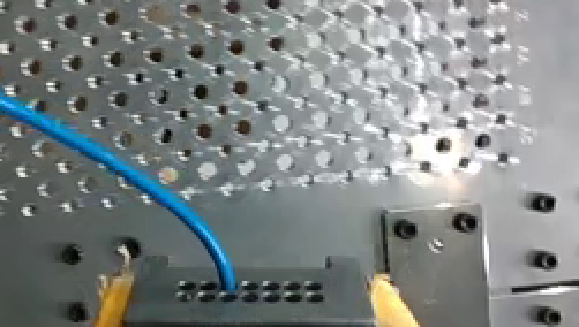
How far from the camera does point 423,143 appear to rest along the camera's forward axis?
361 millimetres

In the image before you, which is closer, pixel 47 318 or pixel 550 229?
pixel 47 318

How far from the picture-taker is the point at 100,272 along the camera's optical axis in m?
0.34

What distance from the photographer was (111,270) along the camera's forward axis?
34.5 centimetres

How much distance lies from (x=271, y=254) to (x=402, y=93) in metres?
0.10

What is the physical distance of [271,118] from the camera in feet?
1.15

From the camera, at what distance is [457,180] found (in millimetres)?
364

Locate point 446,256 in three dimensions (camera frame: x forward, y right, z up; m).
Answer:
(0.360, 0.080, -0.048)

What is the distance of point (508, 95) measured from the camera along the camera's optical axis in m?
0.36

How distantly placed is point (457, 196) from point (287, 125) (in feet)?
0.31

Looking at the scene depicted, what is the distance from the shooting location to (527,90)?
36.6 cm

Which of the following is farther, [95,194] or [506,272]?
[506,272]

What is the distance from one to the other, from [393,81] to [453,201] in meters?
0.07

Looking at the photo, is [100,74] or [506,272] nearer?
[100,74]

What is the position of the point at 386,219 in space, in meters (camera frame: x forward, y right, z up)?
(0.357, 0.049, -0.029)

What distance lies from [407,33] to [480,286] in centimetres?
13.4

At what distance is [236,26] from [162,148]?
0.231 ft

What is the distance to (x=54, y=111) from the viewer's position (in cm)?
33.7

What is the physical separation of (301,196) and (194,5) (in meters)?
0.11

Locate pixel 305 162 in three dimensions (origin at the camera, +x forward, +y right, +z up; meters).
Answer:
(0.354, 0.008, 0.001)

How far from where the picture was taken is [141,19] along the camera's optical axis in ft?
1.12
